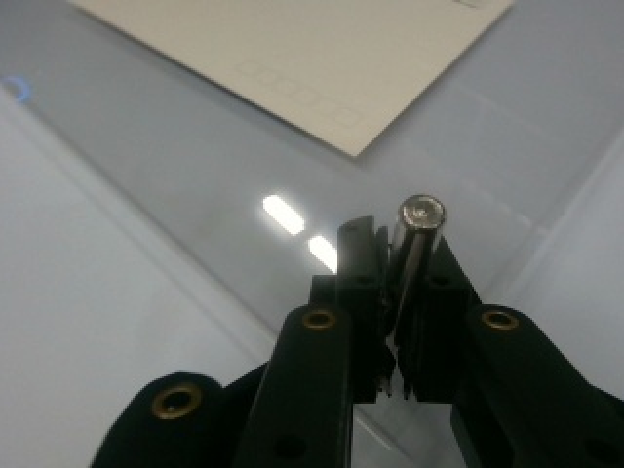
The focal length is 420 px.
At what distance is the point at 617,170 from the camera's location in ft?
0.52

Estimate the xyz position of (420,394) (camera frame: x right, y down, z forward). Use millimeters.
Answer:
(21, 31, 81)

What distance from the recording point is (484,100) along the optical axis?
0.612 feet

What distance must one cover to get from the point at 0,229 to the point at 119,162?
1.88 inches

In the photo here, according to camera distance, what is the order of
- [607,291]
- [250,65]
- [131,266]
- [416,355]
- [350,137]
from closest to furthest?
[416,355], [607,291], [131,266], [350,137], [250,65]

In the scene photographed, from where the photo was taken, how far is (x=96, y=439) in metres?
0.12

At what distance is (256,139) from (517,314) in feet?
0.46

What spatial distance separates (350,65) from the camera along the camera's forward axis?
0.671ft

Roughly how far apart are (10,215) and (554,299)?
0.19 metres

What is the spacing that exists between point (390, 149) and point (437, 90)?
43 millimetres

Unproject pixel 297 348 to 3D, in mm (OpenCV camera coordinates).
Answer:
(-2, 18, 68)

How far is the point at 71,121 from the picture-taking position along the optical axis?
0.638 feet

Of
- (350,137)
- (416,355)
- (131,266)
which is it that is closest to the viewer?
(416,355)

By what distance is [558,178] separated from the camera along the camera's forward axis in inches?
6.28

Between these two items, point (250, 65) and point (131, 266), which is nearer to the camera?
point (131, 266)

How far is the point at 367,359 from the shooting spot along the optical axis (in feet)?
0.27

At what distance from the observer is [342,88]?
19.7 centimetres

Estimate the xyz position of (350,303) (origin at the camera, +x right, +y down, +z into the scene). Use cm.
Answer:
(0.7, 1.3, 8.0)

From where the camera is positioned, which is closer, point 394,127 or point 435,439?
point 435,439

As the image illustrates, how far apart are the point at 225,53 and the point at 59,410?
0.17 m

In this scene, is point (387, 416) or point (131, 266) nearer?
point (387, 416)

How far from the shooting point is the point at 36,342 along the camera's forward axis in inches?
5.26

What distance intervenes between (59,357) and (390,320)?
0.10 meters
